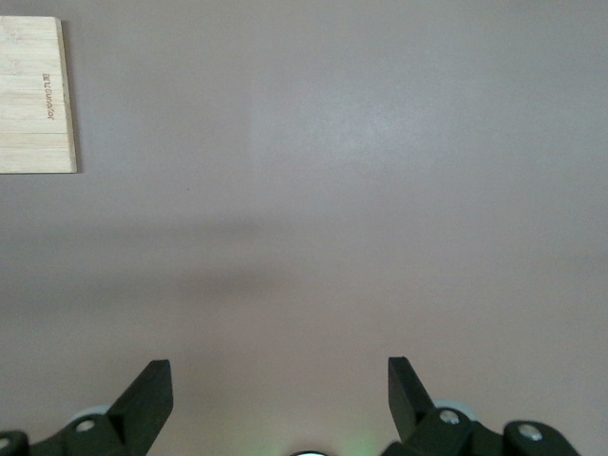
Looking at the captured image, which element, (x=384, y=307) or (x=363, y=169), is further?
(x=384, y=307)

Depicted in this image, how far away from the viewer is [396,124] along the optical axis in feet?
2.03

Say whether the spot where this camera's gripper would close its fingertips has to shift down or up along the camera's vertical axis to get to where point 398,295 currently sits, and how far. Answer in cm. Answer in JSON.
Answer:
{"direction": "down", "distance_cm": 6.1}

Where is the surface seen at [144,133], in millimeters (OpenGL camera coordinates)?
(-271, 161, -614)

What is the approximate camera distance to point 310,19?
589mm

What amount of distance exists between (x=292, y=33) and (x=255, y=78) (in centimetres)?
9.3

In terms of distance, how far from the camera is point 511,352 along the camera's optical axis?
0.69m

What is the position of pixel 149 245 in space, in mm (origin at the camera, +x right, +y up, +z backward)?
(-276, -28, -645)

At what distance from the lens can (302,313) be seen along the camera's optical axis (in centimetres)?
67.0

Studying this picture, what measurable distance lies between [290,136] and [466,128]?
30.0 cm

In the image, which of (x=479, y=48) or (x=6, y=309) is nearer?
(x=479, y=48)

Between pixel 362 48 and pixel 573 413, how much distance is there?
793 mm

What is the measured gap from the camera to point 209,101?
1.993 ft

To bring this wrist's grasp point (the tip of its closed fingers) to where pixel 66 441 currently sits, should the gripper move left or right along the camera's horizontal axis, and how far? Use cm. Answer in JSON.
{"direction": "left", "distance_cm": 5.3}

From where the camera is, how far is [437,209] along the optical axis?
0.64m

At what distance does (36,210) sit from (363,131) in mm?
579

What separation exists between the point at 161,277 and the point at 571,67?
0.79 metres

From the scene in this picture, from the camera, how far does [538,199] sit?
64.3 cm

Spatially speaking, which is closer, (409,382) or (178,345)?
(409,382)

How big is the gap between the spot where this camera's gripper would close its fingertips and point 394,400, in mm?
50

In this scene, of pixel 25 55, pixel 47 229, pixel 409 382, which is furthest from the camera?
pixel 47 229

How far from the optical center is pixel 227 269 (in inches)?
25.78

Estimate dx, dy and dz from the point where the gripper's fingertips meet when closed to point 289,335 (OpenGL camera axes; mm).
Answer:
(-21, -136, -513)

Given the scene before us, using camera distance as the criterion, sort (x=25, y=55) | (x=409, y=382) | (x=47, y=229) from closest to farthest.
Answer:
(x=409, y=382)
(x=25, y=55)
(x=47, y=229)

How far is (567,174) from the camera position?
637 millimetres

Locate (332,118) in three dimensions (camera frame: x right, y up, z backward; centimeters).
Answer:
(4.5, 18.6, -61.5)

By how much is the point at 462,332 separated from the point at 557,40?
0.53 metres
